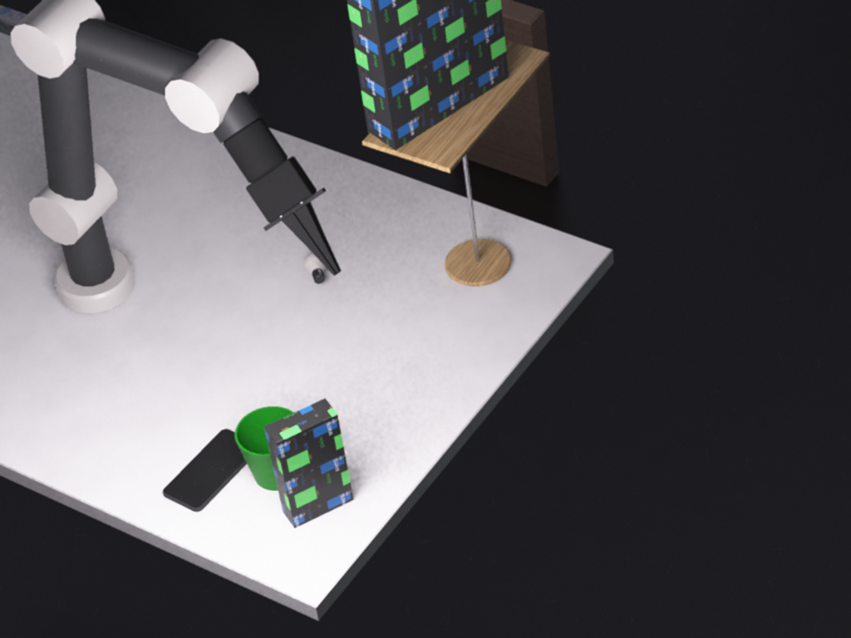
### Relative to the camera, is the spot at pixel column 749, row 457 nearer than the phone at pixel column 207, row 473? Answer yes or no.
No

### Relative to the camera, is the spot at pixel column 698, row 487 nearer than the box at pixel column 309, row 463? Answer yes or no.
No

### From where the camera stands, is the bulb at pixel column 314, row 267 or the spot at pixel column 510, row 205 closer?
The bulb at pixel column 314, row 267

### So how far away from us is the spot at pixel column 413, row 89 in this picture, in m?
3.46 metres

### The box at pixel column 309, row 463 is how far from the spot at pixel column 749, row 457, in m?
1.48 metres

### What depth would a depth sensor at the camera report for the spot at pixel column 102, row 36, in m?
3.44 metres

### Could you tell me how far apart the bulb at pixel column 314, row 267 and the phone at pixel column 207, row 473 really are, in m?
0.40 metres

